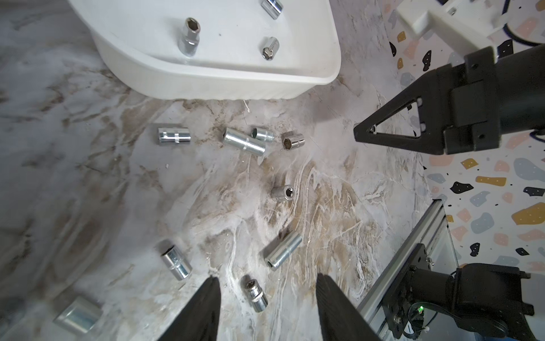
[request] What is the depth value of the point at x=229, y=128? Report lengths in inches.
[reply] approximately 7.7 in
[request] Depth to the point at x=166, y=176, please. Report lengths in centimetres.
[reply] approximately 17.0 cm
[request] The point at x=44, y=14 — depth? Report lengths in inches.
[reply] approximately 5.5 in
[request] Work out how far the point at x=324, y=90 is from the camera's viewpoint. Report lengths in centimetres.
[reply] approximately 31.5 cm
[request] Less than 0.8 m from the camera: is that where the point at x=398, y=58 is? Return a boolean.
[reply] true
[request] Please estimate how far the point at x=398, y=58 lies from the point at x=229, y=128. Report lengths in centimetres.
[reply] approximately 60.1 cm
